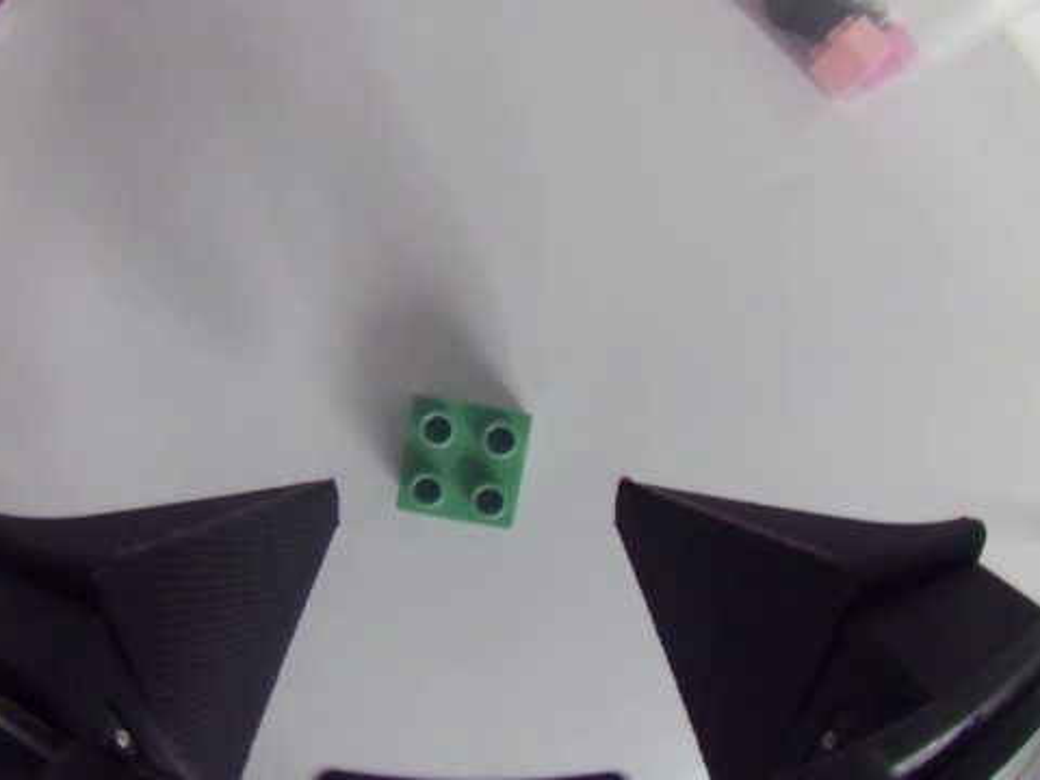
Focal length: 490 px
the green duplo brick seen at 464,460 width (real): 1.2 in
